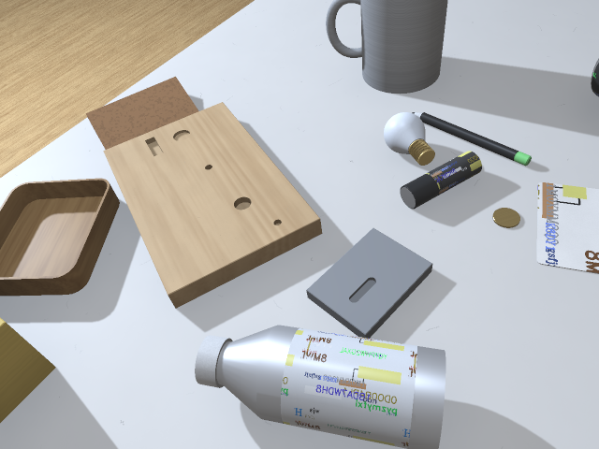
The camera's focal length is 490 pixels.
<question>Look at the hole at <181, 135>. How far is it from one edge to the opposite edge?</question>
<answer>17 mm</answer>
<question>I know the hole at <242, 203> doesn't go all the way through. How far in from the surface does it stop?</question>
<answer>6 mm</answer>
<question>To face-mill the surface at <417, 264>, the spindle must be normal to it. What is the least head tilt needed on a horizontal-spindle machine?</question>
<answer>90°</answer>
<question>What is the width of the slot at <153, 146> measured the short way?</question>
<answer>9 mm</answer>
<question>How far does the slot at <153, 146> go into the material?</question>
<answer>6 mm</answer>
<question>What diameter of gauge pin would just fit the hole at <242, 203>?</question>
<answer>15 mm</answer>
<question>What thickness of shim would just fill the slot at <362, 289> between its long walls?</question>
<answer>7 mm</answer>
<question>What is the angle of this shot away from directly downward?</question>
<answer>42°</answer>
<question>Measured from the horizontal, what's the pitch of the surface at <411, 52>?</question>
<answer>90°</answer>
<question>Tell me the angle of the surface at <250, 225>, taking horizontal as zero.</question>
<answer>0°</answer>
